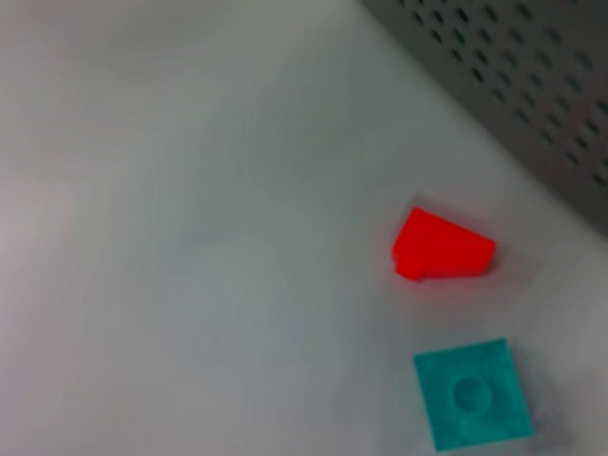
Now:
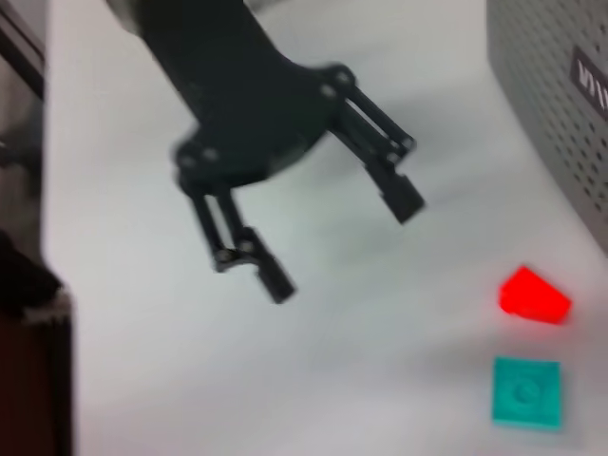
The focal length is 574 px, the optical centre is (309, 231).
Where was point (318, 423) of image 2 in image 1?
out of view
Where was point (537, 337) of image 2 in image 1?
[460, 302]
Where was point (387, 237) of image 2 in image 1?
[217, 212]
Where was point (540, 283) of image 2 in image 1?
[445, 226]
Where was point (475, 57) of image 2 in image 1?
out of view
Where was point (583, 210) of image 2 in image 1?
[477, 103]
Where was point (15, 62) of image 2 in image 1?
out of view
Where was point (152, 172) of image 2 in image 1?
out of view
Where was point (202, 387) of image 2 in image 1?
out of view
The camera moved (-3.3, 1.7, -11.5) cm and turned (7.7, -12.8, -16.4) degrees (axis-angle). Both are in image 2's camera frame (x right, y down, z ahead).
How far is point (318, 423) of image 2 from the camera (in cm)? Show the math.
Match in image 1: out of view, so can't triangulate
Depth by eye ≈ 30.3 cm
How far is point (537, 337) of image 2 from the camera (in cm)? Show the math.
Match in image 1: (460, 302)
Lens distortion: small
Without the rotation = (460, 302) rotated by (-7.7, 12.8, 16.4) degrees = (572, 456)
Shift in y = 456 - 337 = 119 px
Pixels from centre = 456 - 231 = 225 px
Depth = (focal length * move down - pixels from centre * move ahead) / shift = (574 * 1.7 - 225 * (-11.5)) / 119 = (975.8 - (-2587.5)) / 119 = 3563.3 / 119 = 29.9 cm
